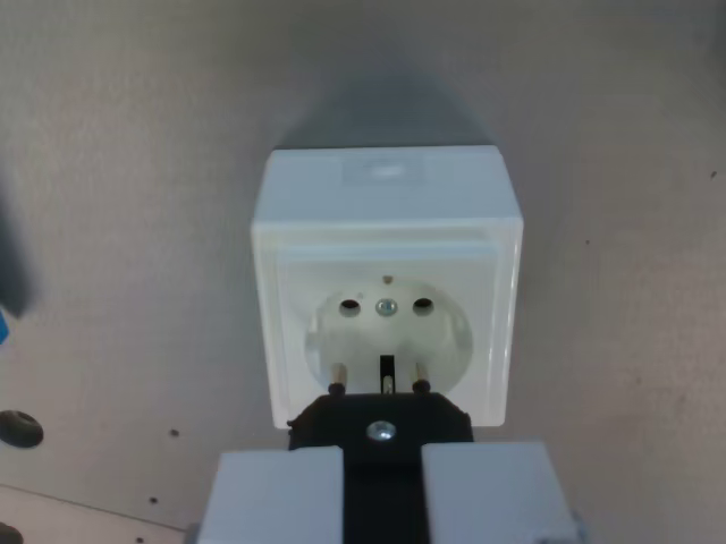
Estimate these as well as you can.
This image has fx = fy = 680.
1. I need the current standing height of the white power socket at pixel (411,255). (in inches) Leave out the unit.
2.0
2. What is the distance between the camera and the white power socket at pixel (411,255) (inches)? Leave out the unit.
5.9
